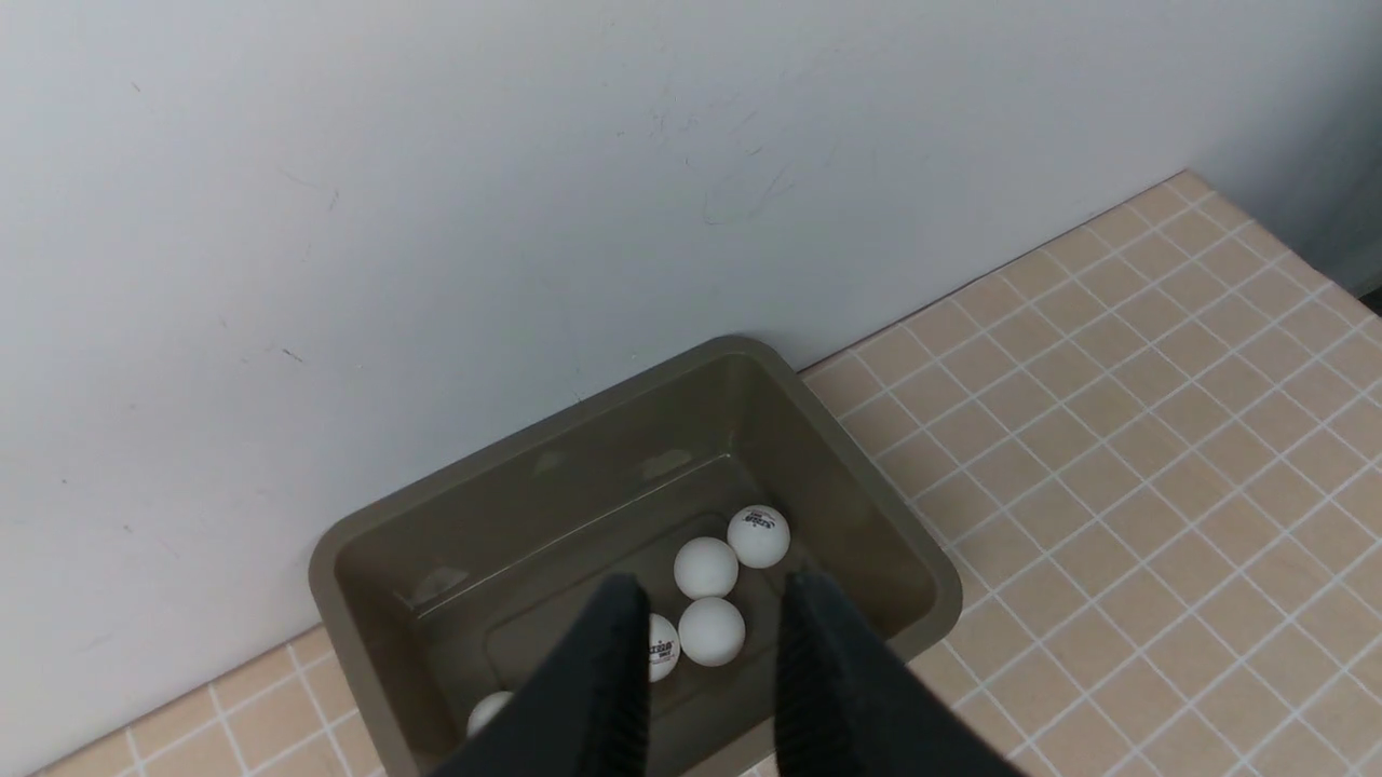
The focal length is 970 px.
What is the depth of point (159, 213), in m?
0.349
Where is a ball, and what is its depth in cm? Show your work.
Location: (713, 622)
Opposite edges: (712, 598), (712, 666)
Span in pixels = 666 - 598 = 68 px
True span ≈ 3.9 cm
Distance from the camera = focal length · true span / span in pixels = 970 · 3.9 / 68 = 55.6 cm
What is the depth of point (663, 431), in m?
0.626
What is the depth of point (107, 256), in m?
0.350
